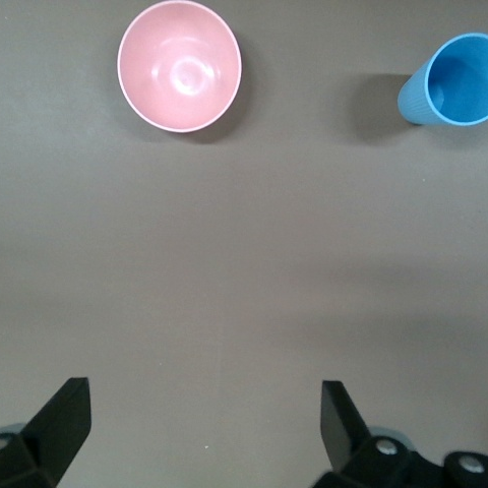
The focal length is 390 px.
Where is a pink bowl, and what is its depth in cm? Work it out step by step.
Position in the image: (179, 60)
Edges: (118, 66), (241, 66)
Apparent size = 241 - 118 = 123 px
Actual size ≈ 13.5 cm
Distance = focal length × actual size / apparent size = 390 × 13.5 / 123 = 42.8 cm
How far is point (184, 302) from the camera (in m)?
0.526
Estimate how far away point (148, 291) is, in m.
0.525
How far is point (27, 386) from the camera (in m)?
0.558
